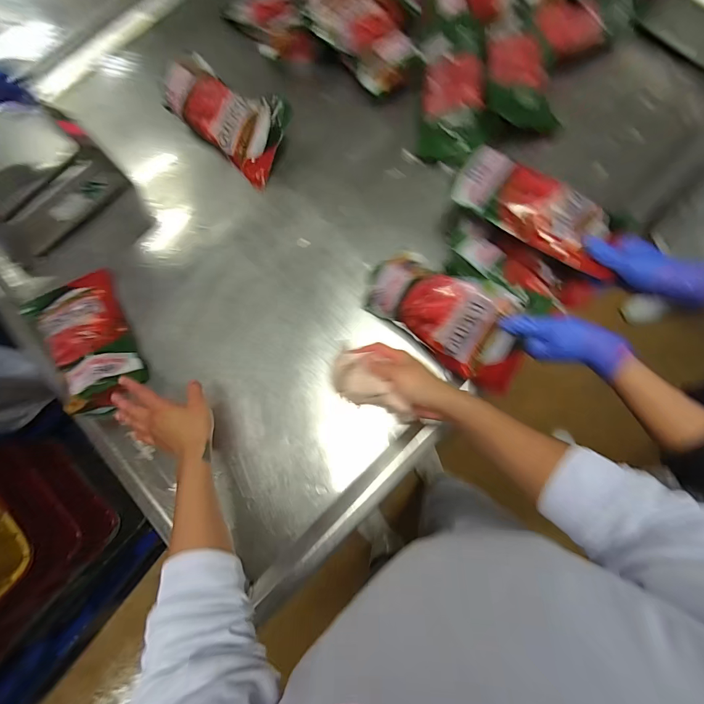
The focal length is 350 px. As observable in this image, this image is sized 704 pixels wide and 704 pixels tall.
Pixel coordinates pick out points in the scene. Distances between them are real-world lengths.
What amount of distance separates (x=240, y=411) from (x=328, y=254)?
12.63 inches

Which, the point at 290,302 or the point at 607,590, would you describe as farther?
the point at 290,302

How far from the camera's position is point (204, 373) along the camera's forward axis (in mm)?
614

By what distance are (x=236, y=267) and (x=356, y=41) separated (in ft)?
1.637

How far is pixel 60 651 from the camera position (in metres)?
1.141

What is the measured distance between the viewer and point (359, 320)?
60.6 cm

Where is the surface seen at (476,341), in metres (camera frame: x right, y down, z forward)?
(0.185, -0.016, 0.521)

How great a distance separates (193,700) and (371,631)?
147mm

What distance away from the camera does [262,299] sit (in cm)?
63.8

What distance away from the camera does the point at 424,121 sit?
67.6 cm

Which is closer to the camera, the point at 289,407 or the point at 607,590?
the point at 607,590

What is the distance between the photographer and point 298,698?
0.279m

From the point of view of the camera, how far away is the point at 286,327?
2.045ft

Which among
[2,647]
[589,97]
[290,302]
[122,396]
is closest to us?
[122,396]

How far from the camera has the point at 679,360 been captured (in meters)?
1.290

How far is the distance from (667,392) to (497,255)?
275 millimetres

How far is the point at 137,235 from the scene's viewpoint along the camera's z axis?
72.5cm

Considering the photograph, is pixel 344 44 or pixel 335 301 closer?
pixel 335 301

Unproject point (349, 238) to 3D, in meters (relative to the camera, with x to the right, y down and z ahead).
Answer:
(-0.005, -0.209, 0.647)

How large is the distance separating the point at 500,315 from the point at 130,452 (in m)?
0.635

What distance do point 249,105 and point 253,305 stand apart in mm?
365

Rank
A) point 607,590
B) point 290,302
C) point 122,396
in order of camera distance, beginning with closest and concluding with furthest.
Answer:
point 607,590 < point 122,396 < point 290,302

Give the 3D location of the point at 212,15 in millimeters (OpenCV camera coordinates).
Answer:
(-319, -772, 801)
